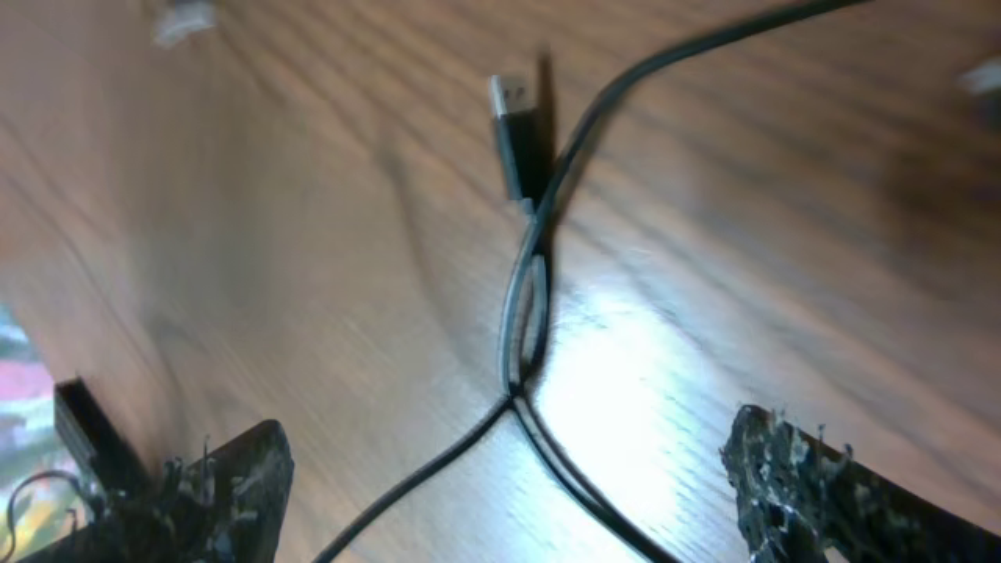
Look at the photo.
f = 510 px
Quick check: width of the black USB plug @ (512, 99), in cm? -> 1.5cm
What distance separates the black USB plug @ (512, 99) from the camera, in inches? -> 6.9in
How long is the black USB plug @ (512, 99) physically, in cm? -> 4.6cm
